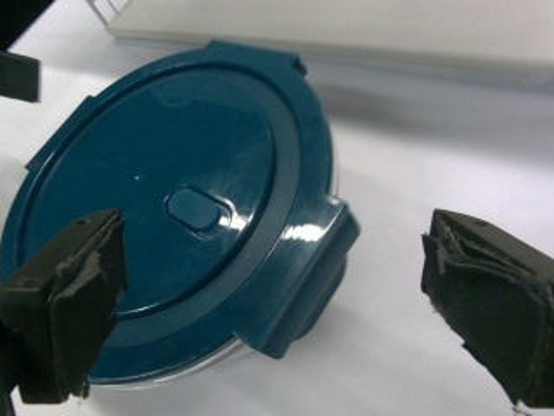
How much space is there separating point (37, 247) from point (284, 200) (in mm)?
104

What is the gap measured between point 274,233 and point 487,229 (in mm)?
57

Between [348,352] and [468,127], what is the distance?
12.3cm

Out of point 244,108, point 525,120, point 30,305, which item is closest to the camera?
point 30,305

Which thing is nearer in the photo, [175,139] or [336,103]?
[175,139]

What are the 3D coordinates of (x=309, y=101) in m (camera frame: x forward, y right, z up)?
(0.139, 0.011, 0.039)

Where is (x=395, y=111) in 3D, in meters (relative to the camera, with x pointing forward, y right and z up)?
(0.210, 0.063, 0.052)

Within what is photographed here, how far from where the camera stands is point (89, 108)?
0.583 ft

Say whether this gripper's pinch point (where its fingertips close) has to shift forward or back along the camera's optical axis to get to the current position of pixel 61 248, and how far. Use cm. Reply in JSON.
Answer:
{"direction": "back", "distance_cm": 4.0}

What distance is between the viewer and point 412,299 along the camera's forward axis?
16.4 cm

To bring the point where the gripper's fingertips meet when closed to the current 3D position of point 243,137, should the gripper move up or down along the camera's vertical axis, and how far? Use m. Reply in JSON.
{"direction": "up", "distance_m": 0.032}

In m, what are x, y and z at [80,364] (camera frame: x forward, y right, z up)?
(0.067, -0.037, -0.029)

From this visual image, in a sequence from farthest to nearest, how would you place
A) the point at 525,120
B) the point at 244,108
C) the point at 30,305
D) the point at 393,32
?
the point at 393,32 > the point at 525,120 > the point at 244,108 > the point at 30,305

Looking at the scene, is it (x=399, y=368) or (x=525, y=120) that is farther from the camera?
(x=525, y=120)

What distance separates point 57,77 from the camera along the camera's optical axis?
34.4 centimetres

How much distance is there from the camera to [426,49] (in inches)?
8.11

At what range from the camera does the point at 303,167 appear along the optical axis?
0.414 ft

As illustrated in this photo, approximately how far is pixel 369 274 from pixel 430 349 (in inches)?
1.47

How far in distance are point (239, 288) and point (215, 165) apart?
48 millimetres

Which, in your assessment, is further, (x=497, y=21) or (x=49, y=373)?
(x=497, y=21)

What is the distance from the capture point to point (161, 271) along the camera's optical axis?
123mm

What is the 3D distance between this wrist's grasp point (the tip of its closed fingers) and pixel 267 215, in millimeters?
10

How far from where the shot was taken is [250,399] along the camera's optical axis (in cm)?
16.2

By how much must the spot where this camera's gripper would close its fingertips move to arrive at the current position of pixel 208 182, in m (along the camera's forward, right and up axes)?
(0.021, -0.023, 0.015)

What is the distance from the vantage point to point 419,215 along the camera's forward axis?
7.07 inches

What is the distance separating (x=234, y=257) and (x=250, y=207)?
0.017 m

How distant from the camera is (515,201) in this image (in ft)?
0.560
